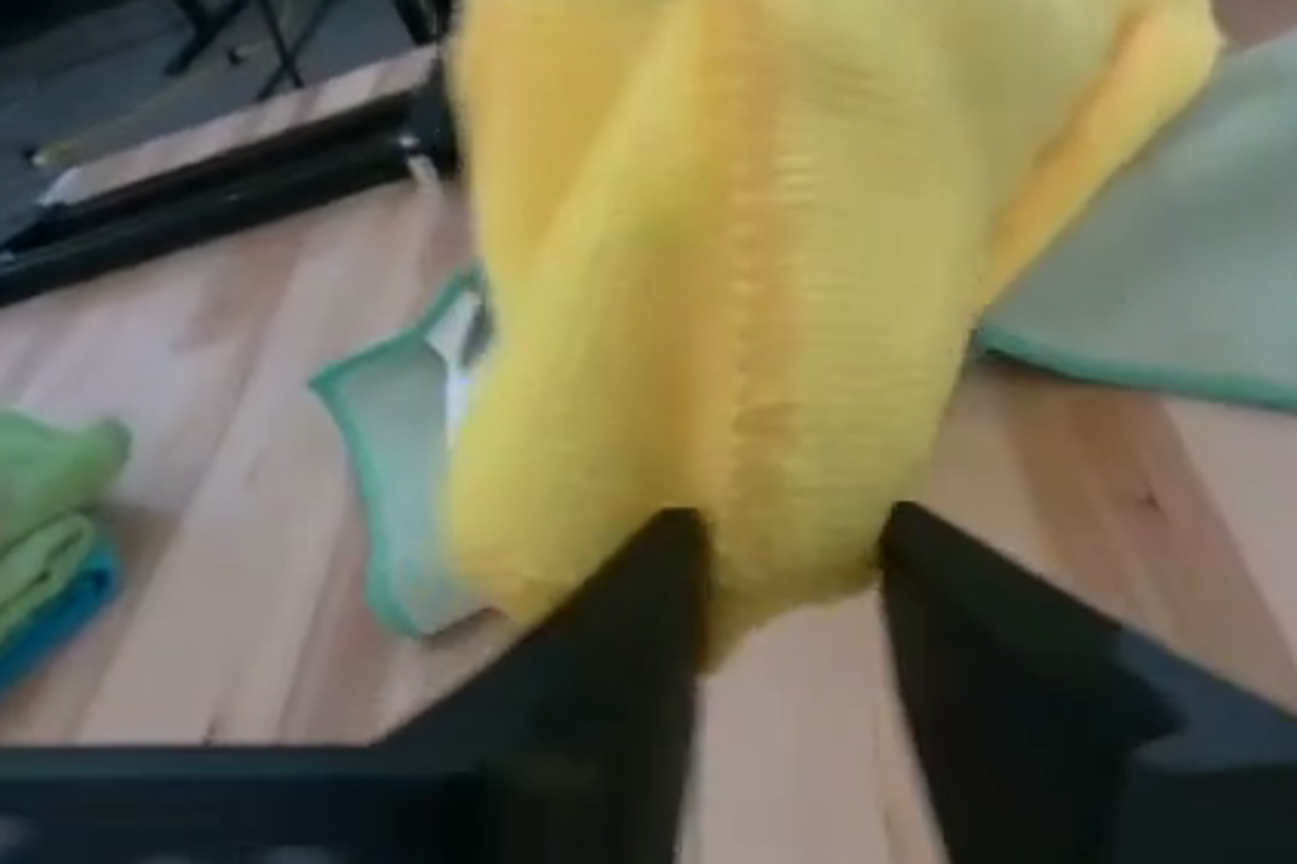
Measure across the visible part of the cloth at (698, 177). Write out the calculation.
Real size ≈ 7.0 cm
Edges: (462, 18), (961, 354)
Size in the image = √((961 - 462)² + (354 - 18)²) = 602 px
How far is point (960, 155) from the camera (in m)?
0.110
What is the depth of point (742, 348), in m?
0.097
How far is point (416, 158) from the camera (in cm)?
52.0
